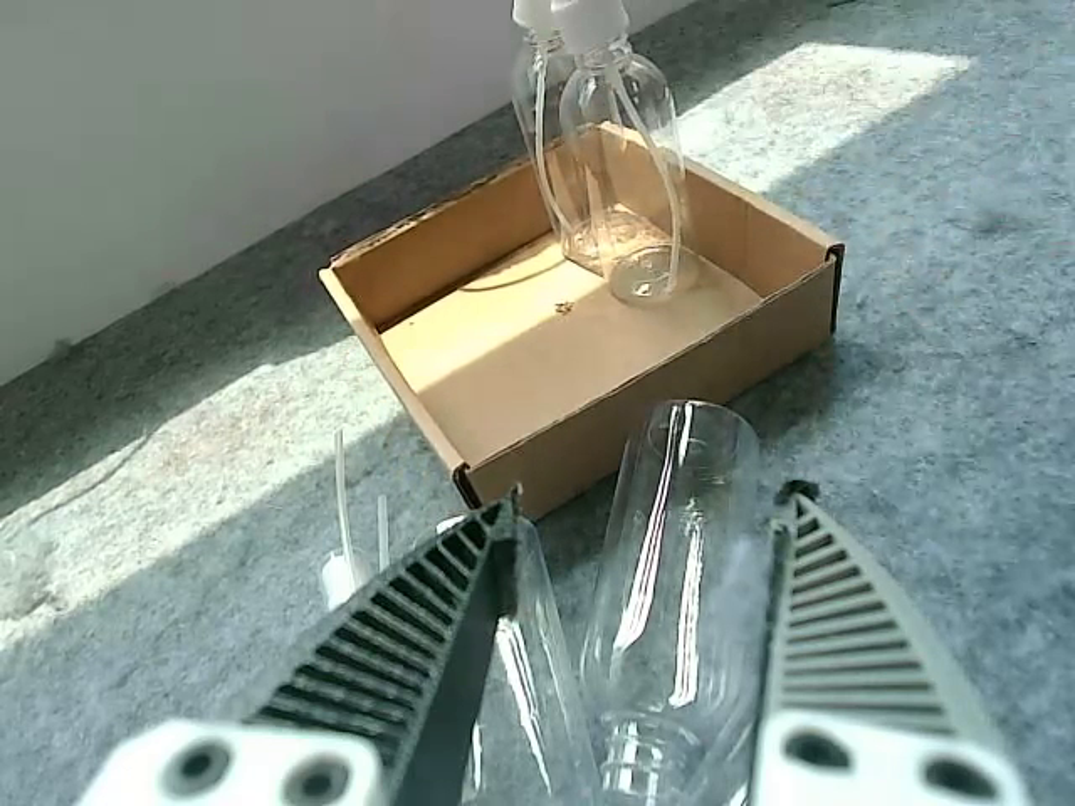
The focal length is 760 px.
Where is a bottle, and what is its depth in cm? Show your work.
Pixel: (617, 109)
Edge pixels: (572, 153), (679, 148)
Size in the image = √((679 - 572)² + (153 - 148)²) = 107 px
Physical size ≈ 4.1 cm
Distance = focal length · physical size / size in the image = 760 · 4.1 / 107 = 29.1 cm
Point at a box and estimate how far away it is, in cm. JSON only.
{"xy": [524, 373], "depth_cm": 31.2}
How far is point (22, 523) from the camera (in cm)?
33.3
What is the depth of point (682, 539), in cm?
23.5
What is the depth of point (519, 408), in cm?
29.9
